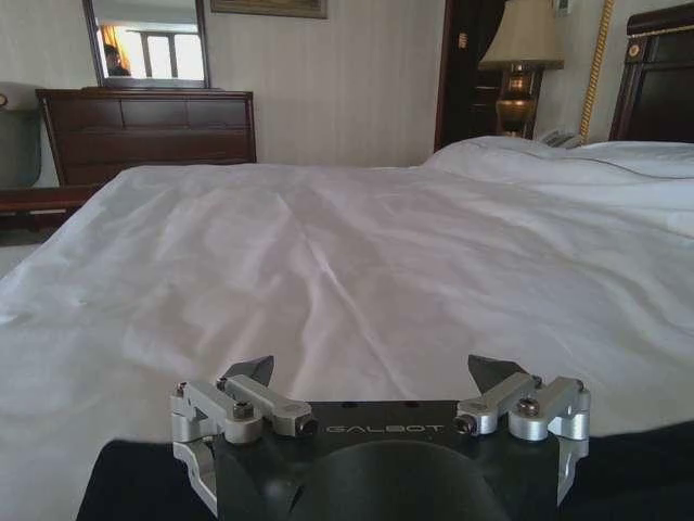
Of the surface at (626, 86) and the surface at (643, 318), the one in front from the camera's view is the surface at (643, 318).
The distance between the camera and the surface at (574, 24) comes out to 2.21 meters.
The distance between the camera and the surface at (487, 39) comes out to 3.30 meters.
